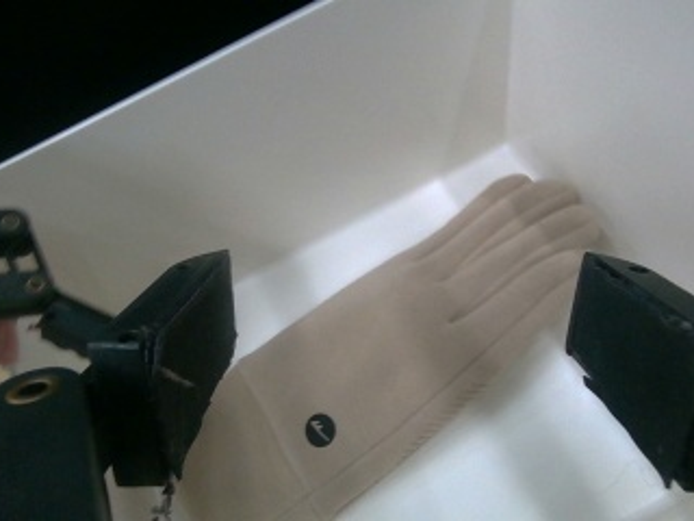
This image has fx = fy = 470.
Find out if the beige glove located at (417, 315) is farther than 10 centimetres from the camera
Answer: Yep
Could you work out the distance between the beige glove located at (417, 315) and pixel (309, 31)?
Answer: 13.3 centimetres
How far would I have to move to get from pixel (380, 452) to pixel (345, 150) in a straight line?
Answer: 15.2 centimetres
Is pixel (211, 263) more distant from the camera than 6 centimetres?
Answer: Yep
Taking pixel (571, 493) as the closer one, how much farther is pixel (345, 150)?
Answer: 5.1 centimetres
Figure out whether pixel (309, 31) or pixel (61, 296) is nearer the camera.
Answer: Pixel (61, 296)
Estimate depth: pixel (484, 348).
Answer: 20.6 centimetres
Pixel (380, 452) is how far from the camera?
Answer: 21.1 centimetres
